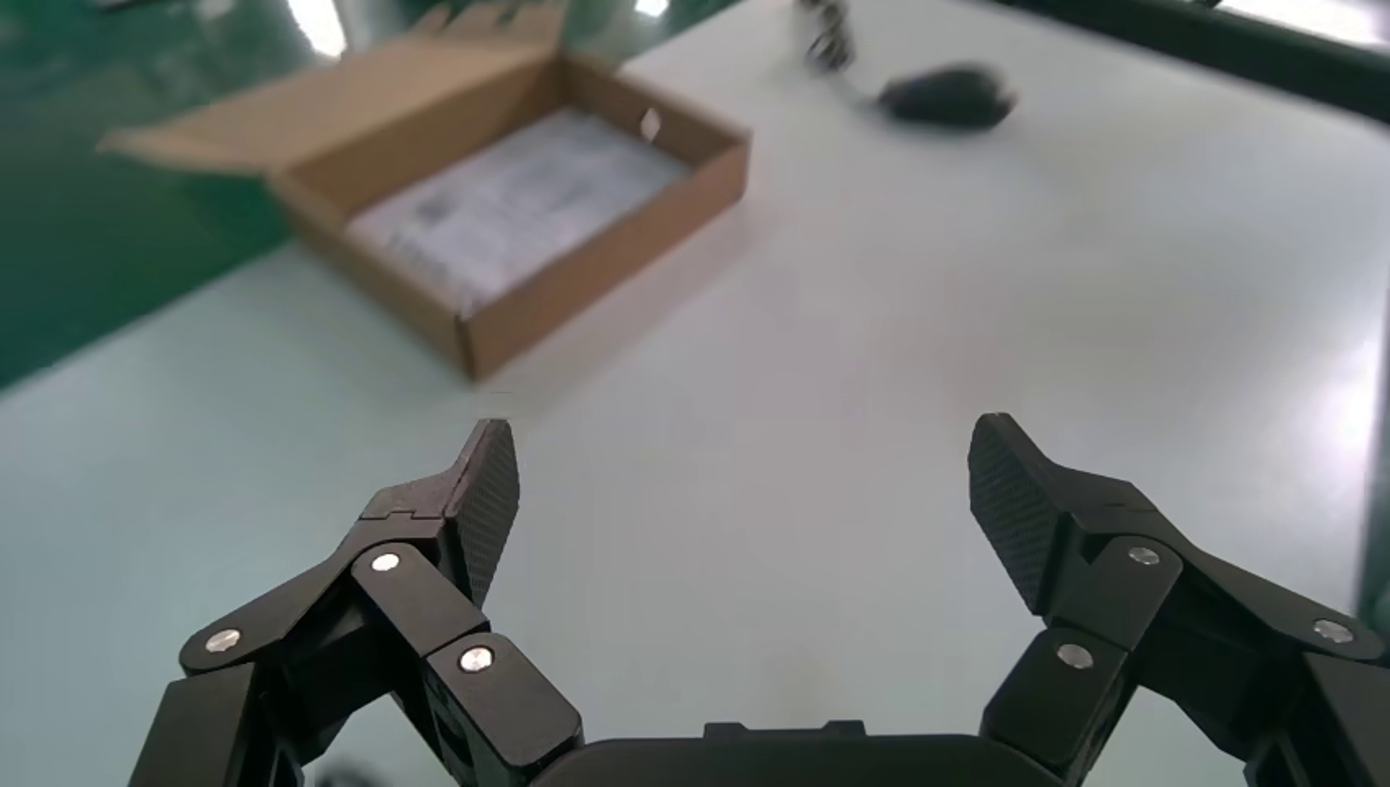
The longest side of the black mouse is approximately 5 inches.
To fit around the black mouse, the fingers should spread 2 inches.
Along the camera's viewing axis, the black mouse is 25 inches out.
